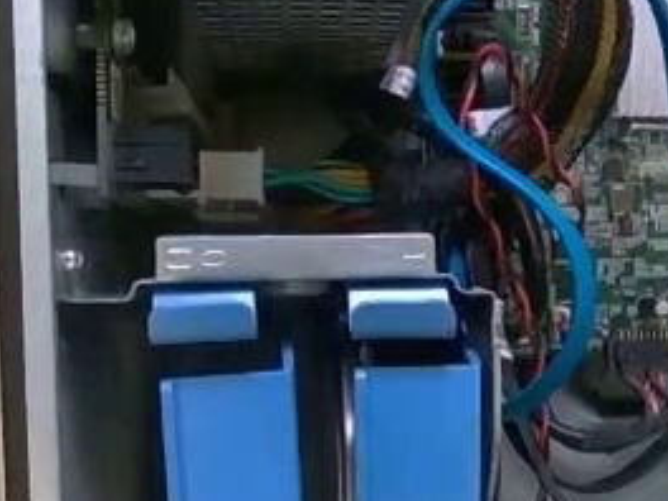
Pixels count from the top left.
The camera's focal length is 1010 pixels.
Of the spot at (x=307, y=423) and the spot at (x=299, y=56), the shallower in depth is the spot at (x=307, y=423).
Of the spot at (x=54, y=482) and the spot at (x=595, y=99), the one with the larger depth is the spot at (x=595, y=99).
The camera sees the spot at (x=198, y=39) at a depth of 22.7 centimetres.
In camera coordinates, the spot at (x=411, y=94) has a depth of 25.1 centimetres.
